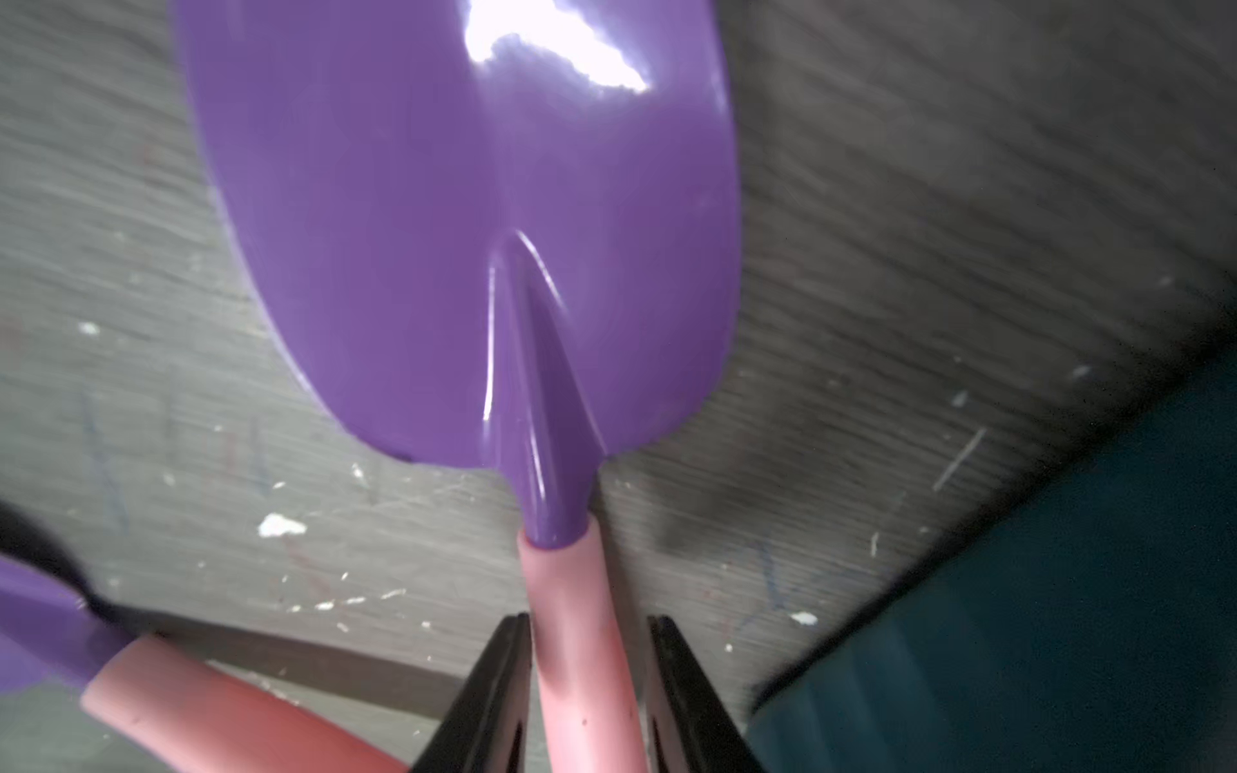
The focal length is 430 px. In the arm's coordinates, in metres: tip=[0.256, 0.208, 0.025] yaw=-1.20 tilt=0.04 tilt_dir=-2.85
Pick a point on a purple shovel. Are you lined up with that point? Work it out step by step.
Purple shovel: pixel (468, 235)
Where the gripper would land: (598, 636)
Gap right in the picture ≈ -0.019 m
Gap up in the picture ≈ 0.078 m
Picture right, in the arm's axes = (cos(yaw), sin(yaw)) = (cos(-1.20), sin(-1.20)) = (0.362, -0.932)
Picture up, in the arm's axes = (-sin(yaw), cos(yaw)) = (0.932, 0.362)
Move = gap right * picture right + gap up * picture up = -0.019 * (0.362, -0.932) + 0.078 * (0.932, 0.362) = (0.066, 0.046) m
Goal = tip + move = (0.256, 0.208) + (0.066, 0.046) = (0.322, 0.254) m
Distance to move = sqrt(0.066^2 + 0.046^2) = 0.080 m
Lined up (within 0.02 m)? 0.080 >= 0.02, so no
